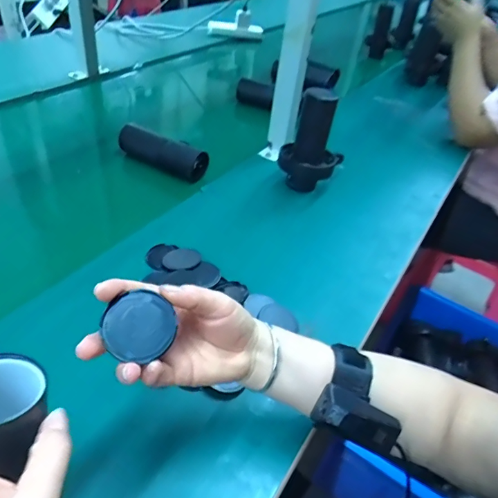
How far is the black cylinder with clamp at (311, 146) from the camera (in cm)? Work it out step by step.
Endpoints: (335, 94), (295, 191)
Actual size ≈ 17.1 cm
Size in pixels = sqrt((335 - 295)^2 + (191 - 94)^2) = 105 px
Focal length ≈ 420 px
Depth = focal length * actual size / size in pixels = 420 * 17.1 / 105 = 68.4 cm
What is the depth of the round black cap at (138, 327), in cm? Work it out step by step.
Endpoints: (99, 327), (177, 327)
Actual size ≈ 5.3 cm
Size in pixels = 177 - 99 = 78 px
Depth = focal length * actual size / size in pixels = 420 * 5.3 / 78 = 28.5 cm
